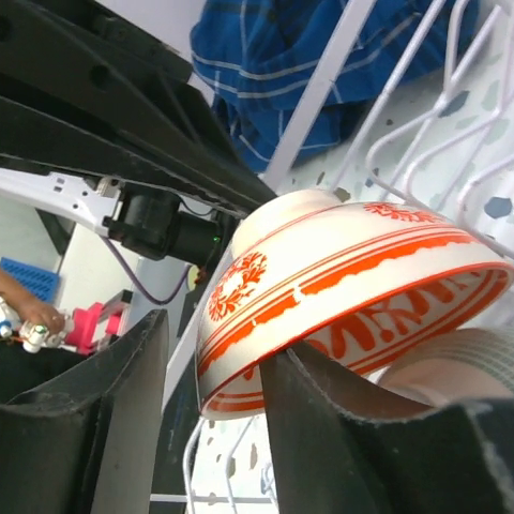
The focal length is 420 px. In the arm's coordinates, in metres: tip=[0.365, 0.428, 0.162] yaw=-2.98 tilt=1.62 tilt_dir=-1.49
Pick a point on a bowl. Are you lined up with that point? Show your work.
Bowl: at (367, 289)
Where the gripper would land if it went straight down: (481, 404)
Error right in the image ≈ 0.056 m, ignoring height (the point only appears left of the landing spot because of the viewpoint)
Error up in the image ≈ -0.027 m, ignoring height (the point only appears above the landing spot because of the viewpoint)
Image right, in the arm's axes = (cos(yaw), sin(yaw)) = (cos(-2.98), sin(-2.98)) = (-0.987, -0.161)
Image up, in the arm's axes = (-sin(yaw), cos(yaw)) = (0.161, -0.987)
Move = error right * image right + error up * image up = 0.056 * (-0.987, -0.161) + (-0.027) * (0.161, -0.987) = (-0.060, 0.018) m
Goal = tip + move = (0.365, 0.428) + (-0.060, 0.018) = (0.305, 0.446) m
Length of the move = sqrt((-0.060)^2 + 0.018^2) = 0.063 m
Lined up (within 0.02 m)? 0.063 >= 0.02, so no
